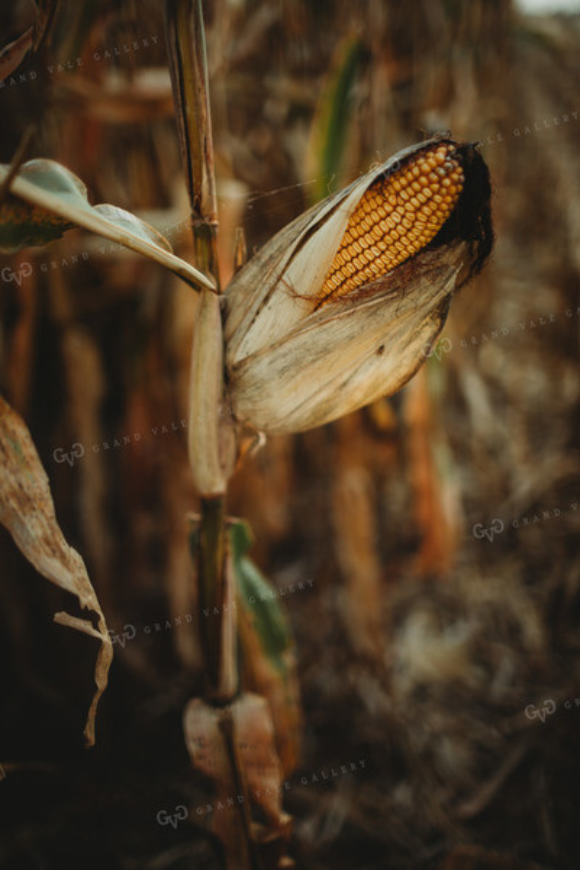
What's the z-distance of the dried husk from the camera, in inches? Tell me briefly.
Roughly 14.2 inches.
Work out how far point (322, 329) is from the dried corn leaf located at (245, 754). Answer in inches. Tell me briefly.
roughly 11.2 inches
What's the range from the camera to the dried corn leaf located at (245, 754), in inches? Tell me briefly.
That's 17.1 inches.
